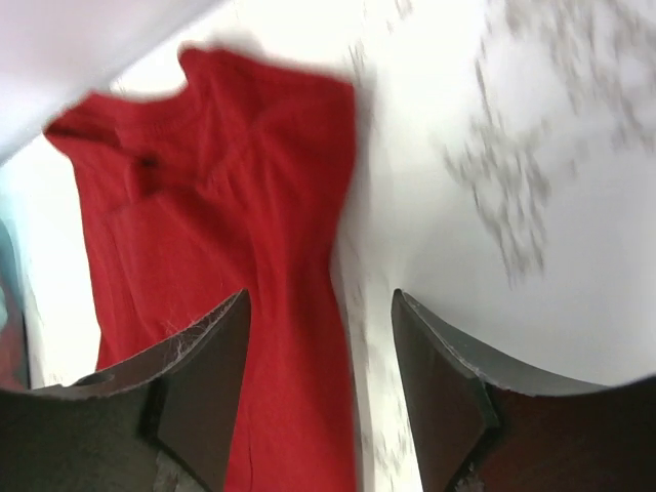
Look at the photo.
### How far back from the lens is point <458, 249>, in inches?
5.3 inches

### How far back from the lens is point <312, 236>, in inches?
6.4 inches

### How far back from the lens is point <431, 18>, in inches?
5.2 inches

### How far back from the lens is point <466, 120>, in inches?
5.1 inches

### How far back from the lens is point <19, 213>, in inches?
17.0 inches

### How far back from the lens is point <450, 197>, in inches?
5.3 inches

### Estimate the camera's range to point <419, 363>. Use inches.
4.3 inches

